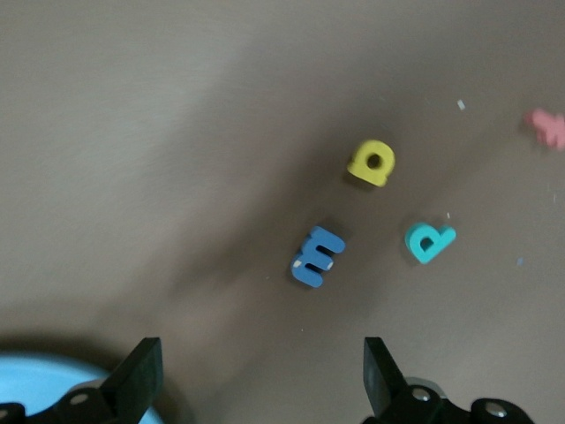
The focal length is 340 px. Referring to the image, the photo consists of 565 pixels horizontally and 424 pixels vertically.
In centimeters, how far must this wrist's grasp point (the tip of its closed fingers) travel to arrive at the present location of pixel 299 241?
7.8

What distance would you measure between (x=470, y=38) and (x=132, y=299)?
26.6 cm

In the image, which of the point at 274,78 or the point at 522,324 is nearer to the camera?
the point at 274,78

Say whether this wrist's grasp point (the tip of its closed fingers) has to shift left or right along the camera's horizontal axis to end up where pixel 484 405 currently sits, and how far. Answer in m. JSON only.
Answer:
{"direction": "right", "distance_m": 0.068}

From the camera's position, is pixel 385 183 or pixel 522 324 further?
pixel 522 324

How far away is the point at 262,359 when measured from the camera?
242mm

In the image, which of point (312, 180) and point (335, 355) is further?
point (335, 355)

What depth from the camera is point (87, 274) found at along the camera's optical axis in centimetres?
20.8

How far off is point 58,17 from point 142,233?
4.76 inches

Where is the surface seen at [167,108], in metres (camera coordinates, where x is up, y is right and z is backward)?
(0.061, -0.066, -0.192)

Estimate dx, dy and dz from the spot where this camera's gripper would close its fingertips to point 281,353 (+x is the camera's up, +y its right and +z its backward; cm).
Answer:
(-3.6, 0.7, -7.9)

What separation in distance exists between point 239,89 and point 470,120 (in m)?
0.150

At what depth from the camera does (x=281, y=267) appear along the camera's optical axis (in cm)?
22.7

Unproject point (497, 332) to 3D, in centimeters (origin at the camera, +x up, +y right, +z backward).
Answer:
(-9.3, 16.9, -26.9)

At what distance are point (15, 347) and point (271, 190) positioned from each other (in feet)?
0.613

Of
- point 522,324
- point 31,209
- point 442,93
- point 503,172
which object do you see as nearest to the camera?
point 31,209

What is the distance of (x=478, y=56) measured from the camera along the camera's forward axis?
0.212 metres

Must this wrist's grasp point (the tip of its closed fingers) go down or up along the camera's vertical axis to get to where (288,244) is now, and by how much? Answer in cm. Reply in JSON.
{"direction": "up", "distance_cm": 4.4}

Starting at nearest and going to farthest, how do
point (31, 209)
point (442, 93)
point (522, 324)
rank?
point (31, 209)
point (442, 93)
point (522, 324)

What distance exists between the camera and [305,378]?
0.826ft

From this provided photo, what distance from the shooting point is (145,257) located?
0.692 ft

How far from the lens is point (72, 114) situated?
186 mm

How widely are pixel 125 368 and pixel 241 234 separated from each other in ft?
0.357

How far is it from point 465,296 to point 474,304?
11 mm

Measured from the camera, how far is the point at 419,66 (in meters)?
0.208

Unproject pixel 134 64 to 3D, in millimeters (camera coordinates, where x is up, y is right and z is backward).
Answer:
(82, -82, -184)

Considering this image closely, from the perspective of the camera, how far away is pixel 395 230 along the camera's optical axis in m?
0.233
